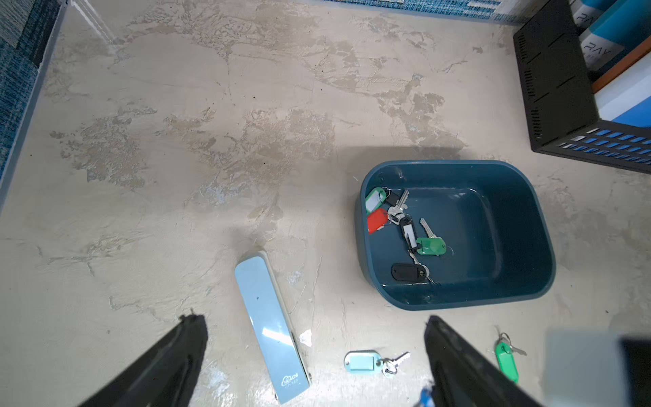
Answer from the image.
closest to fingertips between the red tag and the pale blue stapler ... The pale blue stapler
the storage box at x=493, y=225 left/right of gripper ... Right
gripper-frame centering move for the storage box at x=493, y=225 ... 27.5 cm to the right, 10.7 cm down
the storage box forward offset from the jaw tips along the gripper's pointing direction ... 23.4 cm
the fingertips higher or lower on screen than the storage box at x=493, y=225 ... Lower
